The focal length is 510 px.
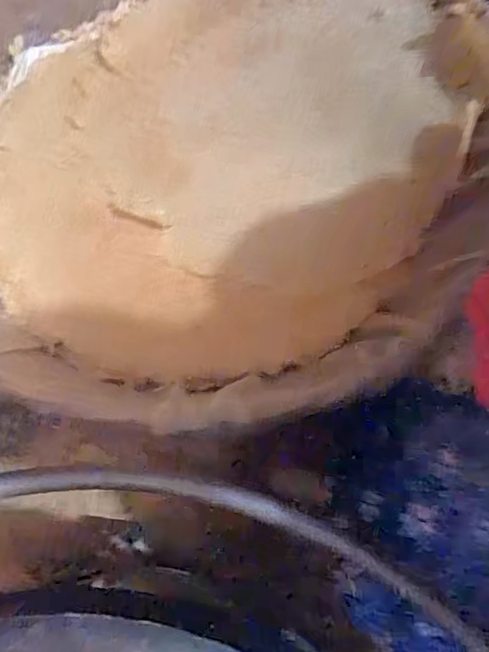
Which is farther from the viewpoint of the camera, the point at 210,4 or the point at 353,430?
the point at 210,4

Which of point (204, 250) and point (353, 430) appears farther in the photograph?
point (204, 250)

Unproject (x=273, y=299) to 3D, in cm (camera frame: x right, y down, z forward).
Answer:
(3.4, -3.5, 64.8)

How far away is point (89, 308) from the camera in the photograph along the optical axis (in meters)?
0.634

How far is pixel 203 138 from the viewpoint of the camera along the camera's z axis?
736 mm

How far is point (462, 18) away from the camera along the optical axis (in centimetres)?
67.0

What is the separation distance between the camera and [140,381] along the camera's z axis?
1.975 ft

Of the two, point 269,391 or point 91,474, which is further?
point 269,391

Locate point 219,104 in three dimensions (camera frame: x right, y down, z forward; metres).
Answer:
(-0.039, -0.336, 0.756)

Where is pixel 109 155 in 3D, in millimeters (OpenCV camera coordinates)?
(-192, -243, 699)

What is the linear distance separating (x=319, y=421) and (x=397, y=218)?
352 millimetres

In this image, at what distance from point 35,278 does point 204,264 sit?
22.1 cm

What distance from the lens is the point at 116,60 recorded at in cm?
76.4

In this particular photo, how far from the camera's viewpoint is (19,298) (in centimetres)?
62.9

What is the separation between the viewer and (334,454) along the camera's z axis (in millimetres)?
453

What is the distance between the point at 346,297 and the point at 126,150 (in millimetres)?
367

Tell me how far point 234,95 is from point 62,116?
255 mm

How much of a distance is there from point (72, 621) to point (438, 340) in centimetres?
38.3

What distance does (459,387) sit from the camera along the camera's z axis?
0.463 meters

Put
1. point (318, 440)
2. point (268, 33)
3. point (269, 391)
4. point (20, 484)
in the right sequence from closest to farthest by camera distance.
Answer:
1. point (20, 484)
2. point (318, 440)
3. point (269, 391)
4. point (268, 33)

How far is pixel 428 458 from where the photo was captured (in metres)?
0.441

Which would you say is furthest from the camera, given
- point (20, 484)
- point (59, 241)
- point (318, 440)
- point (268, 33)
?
point (268, 33)

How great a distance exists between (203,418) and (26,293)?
322mm
